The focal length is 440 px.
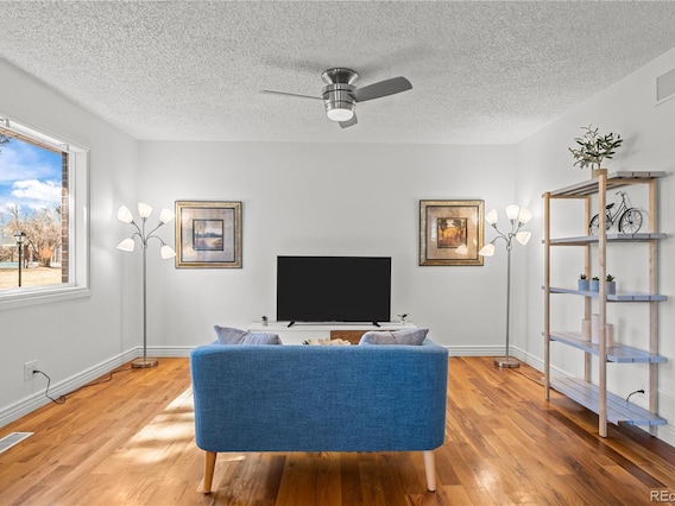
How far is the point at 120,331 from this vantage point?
490cm

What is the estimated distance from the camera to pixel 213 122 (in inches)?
178

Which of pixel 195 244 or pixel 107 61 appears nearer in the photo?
pixel 107 61

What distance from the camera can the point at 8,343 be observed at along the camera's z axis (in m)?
3.21

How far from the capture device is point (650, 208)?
115 inches

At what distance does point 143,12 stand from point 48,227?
2340 millimetres

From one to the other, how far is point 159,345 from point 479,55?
4.55 m

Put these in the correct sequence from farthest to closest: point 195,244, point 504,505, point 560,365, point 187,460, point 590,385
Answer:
point 195,244
point 560,365
point 590,385
point 187,460
point 504,505

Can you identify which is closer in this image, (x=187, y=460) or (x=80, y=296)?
(x=187, y=460)

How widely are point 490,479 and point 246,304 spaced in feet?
11.5

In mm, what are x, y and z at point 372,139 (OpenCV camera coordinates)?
(412, -1324, 5117)

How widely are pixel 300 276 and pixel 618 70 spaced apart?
348 cm

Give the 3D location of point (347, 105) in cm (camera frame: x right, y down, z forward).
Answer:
(8, -109, 323)

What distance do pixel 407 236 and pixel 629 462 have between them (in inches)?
126

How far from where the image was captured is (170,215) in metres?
4.81

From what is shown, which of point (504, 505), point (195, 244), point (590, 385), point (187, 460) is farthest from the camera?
point (195, 244)

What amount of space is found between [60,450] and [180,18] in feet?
8.85

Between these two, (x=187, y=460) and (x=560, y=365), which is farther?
(x=560, y=365)

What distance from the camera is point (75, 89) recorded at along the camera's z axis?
363 centimetres

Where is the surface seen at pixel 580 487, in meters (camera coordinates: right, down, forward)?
(1.28, 1.23, 2.28)

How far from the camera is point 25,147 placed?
3616mm

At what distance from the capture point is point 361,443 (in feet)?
7.41

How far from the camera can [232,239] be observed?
5.22 meters
